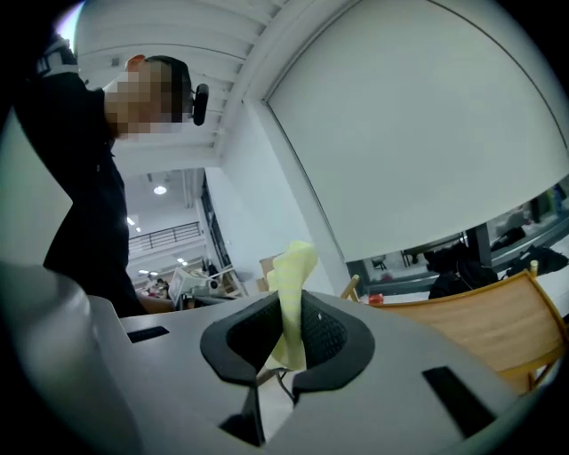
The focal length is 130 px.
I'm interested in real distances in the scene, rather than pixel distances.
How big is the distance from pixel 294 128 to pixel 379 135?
0.703m

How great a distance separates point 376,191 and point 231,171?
5.610 ft

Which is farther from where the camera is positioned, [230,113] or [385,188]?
[230,113]

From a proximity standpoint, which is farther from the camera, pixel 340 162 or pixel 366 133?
pixel 340 162

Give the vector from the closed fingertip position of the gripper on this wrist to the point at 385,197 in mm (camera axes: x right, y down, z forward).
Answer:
(546, -213, 557)

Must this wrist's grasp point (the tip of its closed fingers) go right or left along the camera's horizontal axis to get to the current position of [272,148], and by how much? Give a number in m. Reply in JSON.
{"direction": "left", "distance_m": 0.134}

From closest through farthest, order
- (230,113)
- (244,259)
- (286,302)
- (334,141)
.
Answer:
(286,302)
(334,141)
(230,113)
(244,259)

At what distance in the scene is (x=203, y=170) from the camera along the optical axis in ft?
14.222

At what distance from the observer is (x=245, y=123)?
3.888 feet

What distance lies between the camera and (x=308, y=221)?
0.910 metres

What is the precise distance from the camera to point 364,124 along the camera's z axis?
0.629 metres

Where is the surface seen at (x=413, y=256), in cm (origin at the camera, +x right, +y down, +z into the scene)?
(132.9, 33.0, 112.9)

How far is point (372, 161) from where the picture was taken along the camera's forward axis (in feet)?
2.186

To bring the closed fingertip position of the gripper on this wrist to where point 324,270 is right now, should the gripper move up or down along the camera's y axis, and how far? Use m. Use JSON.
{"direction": "down", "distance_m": 0.244}

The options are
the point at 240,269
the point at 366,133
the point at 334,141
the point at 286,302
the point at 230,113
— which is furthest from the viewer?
the point at 240,269

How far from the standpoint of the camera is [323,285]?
89.0 cm

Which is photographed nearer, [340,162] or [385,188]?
[385,188]

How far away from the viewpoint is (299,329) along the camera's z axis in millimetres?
88

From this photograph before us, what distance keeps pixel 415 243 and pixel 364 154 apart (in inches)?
23.06

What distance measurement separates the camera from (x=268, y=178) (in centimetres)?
108.6

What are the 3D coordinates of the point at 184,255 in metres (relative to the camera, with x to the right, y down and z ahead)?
(-4.881, 1.368, 5.171)

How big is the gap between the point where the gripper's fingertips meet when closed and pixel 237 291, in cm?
184.6

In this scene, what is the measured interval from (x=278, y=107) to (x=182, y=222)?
21.581 ft

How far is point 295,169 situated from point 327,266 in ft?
2.515

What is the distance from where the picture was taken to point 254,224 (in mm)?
1462

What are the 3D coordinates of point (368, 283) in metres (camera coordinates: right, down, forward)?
(0.709, 0.522, 1.071)

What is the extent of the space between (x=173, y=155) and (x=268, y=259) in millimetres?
1983
